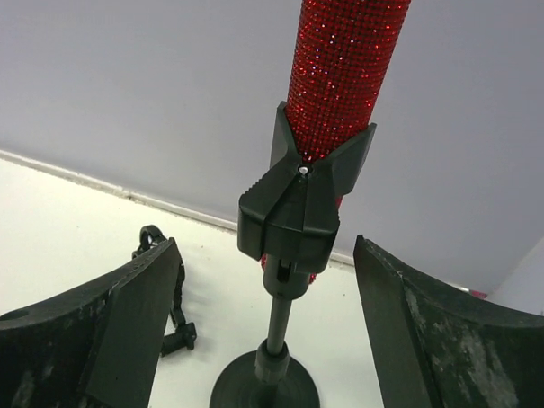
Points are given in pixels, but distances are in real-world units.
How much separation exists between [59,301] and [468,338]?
0.298 feet

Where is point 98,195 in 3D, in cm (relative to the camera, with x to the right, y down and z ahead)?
(-26.7, -1.3, 54.6)

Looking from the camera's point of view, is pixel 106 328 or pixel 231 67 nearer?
pixel 106 328

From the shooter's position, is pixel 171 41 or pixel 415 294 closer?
pixel 415 294

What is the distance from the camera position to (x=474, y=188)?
0.367m

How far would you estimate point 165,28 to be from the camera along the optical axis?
1.164 ft

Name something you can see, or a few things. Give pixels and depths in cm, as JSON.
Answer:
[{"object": "red microphone", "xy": [348, 66], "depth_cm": 12.6}]

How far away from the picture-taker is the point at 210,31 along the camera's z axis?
34.1cm

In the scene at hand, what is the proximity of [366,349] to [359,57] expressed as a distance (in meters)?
0.363

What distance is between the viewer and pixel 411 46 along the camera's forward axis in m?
0.292

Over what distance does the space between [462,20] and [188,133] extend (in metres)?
0.314

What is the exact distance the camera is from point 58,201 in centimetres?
53.3

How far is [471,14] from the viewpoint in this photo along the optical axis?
26.3 centimetres

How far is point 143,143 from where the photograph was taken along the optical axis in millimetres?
484

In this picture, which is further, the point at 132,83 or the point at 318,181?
the point at 132,83

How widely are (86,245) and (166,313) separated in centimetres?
40.4

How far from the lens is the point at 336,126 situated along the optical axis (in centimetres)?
14.1

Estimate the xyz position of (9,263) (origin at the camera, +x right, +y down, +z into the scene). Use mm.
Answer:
(-336, 76, 454)
